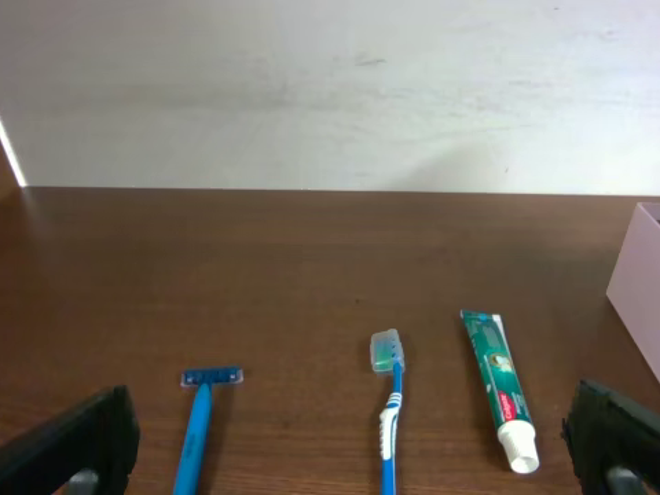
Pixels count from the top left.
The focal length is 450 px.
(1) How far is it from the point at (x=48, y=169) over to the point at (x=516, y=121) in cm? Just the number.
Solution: 67
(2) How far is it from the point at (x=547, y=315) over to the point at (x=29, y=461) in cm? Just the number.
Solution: 38
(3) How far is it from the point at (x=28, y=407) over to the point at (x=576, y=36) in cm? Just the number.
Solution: 64
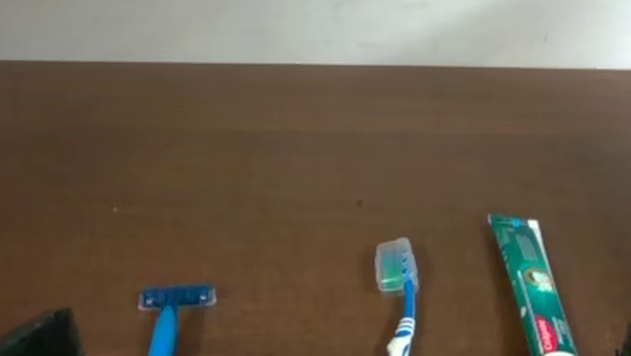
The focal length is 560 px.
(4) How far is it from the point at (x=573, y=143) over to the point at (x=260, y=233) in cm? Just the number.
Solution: 27
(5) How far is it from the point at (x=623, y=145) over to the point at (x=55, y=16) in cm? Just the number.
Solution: 61
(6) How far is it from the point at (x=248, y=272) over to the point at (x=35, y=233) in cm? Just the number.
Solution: 16
